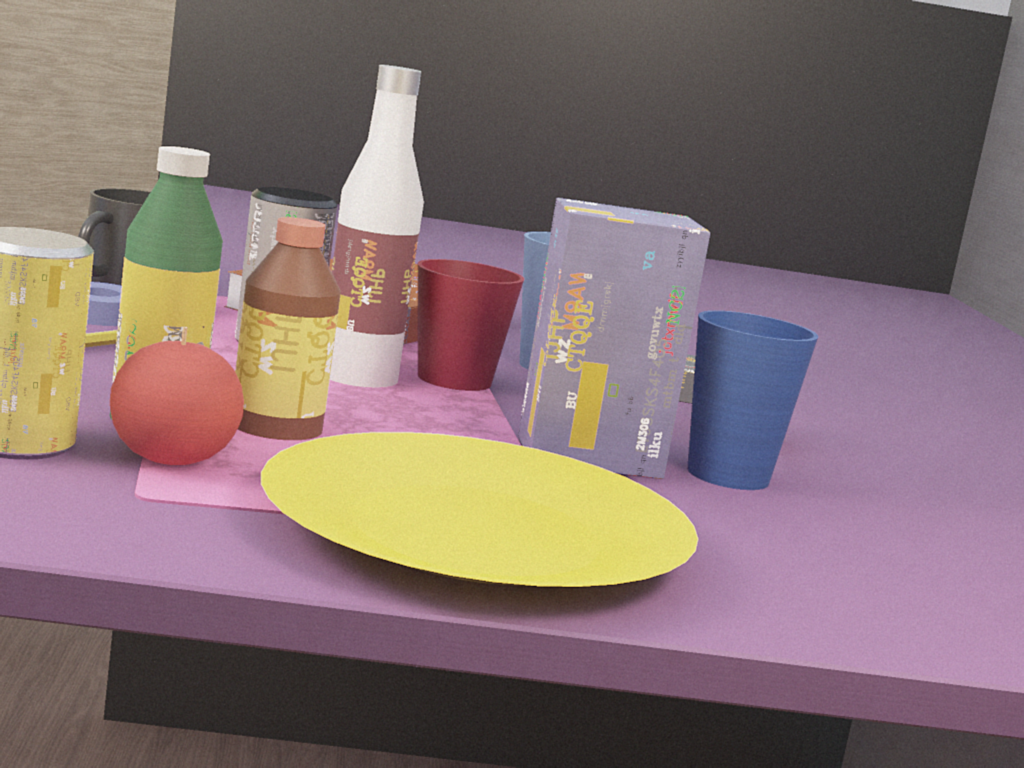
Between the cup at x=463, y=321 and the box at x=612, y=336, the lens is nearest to the box.
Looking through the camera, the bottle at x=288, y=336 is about 0.958 m away.
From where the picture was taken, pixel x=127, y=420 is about 0.865 m away.
